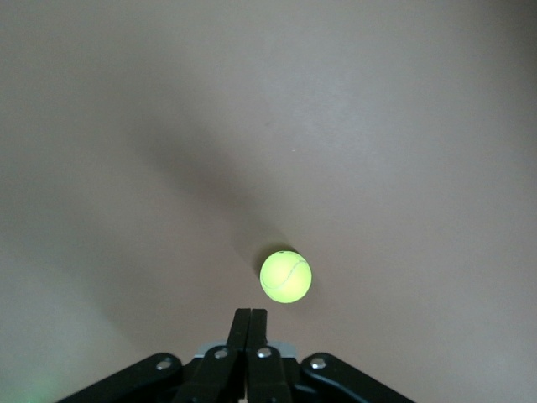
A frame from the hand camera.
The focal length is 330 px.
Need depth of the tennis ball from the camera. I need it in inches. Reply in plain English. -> Around 15.9 inches.
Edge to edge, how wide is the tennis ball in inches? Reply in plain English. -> Around 2.6 inches across.
